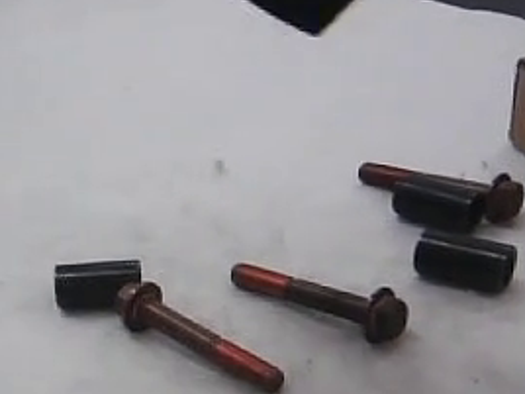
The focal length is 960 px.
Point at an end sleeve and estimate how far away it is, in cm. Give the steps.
Pixel: (98, 285)
Edge pixels: (56, 289), (138, 283)
Span in pixels = sqrt((138 - 56)^2 + (289 - 283)^2) = 82 px
Physical span: about 3.4 cm
Depth = focal length * physical span / span in pixels = 960 * 3.4 / 82 = 39.8 cm
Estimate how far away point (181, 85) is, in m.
0.572
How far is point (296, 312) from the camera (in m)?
0.372
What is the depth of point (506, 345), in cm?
34.3
